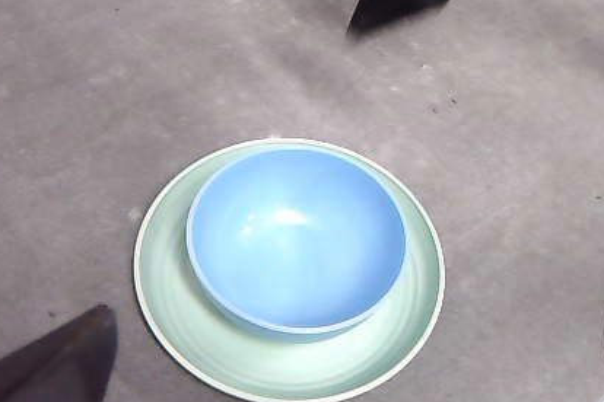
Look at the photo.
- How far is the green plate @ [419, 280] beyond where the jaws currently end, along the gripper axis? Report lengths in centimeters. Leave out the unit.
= 29.4
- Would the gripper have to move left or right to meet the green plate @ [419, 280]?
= right
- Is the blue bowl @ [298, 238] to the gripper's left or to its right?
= left
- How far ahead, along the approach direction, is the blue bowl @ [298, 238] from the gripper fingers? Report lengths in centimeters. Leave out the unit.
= 31.0
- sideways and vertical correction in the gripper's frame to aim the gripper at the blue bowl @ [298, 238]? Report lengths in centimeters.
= left 4.7, down 14.2
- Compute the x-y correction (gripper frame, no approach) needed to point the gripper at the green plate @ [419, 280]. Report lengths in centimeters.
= right 3.7, down 16.6
